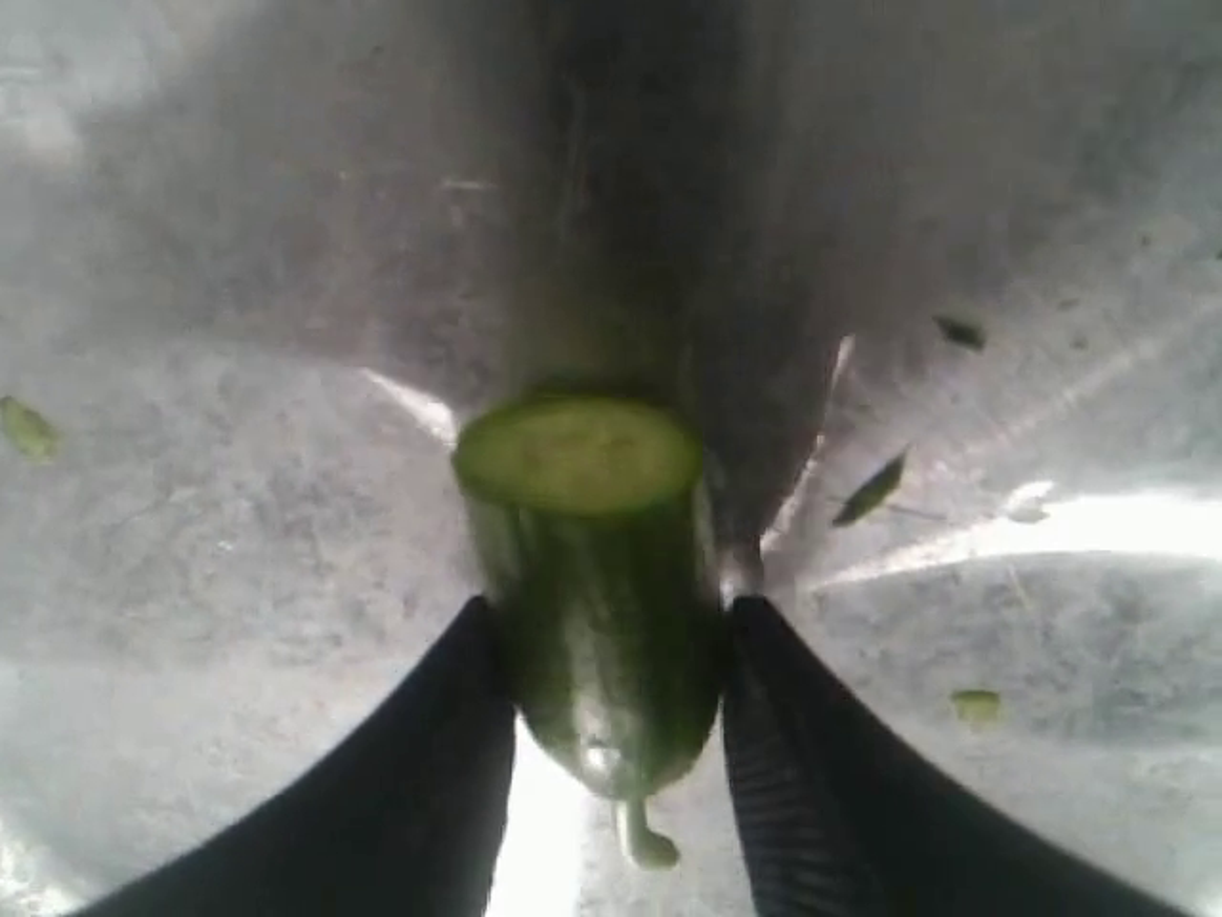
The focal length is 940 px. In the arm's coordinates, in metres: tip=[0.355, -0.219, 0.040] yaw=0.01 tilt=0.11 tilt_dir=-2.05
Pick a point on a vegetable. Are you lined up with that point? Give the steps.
Vegetable: pixel (583, 554)
Where the gripper would land: (620, 666)
Gap right in the image ≈ -0.004 m
Gap up in the image ≈ 0.027 m
Image right, in the arm's axes = (cos(yaw), sin(yaw)) = (cos(0.01), sin(0.01)) = (1.000, 0.010)
Image up, in the arm's axes = (-sin(yaw), cos(yaw)) = (-0.010, 1.000)
Move = gap right × image right + gap up × image up = -0.004 × (1.000, 0.010) + 0.027 × (-0.010, 1.000) = (-0.004, 0.027) m
New position = tip + move = (0.355, -0.219) + (-0.004, 0.027) = (0.351, -0.192) m
Length of the move = √((-0.004)² + 0.027²) = 0.027 m
Lined up (within 0.02 m)? 0.027 ≥ 0.02, so no
